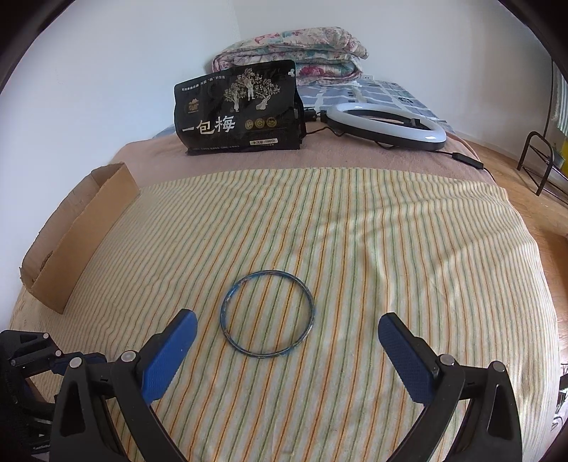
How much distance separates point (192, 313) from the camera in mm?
102

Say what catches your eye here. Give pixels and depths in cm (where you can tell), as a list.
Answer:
- bangle (267,313)
- ring light (387,124)
- tan blanket (355,156): 28.9 cm

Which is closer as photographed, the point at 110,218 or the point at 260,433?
the point at 260,433

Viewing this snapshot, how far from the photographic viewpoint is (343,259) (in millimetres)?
176

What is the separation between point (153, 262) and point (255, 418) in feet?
0.59

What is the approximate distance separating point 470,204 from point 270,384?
0.28m

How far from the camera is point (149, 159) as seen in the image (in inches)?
16.53

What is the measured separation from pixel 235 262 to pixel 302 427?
142 mm

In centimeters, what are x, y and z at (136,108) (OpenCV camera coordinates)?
(-53.4, -49.9, 52.8)

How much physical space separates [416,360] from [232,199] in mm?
237

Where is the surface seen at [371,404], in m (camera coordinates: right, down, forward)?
(0.054, 0.100, 0.104)

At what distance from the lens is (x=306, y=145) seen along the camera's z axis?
329 millimetres

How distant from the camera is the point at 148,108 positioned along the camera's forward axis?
1.895 feet

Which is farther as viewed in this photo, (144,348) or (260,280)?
(260,280)

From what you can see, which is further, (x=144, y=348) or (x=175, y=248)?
(x=175, y=248)

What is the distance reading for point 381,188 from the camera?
230 mm

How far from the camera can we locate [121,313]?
16.5 cm

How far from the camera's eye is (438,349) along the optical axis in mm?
117
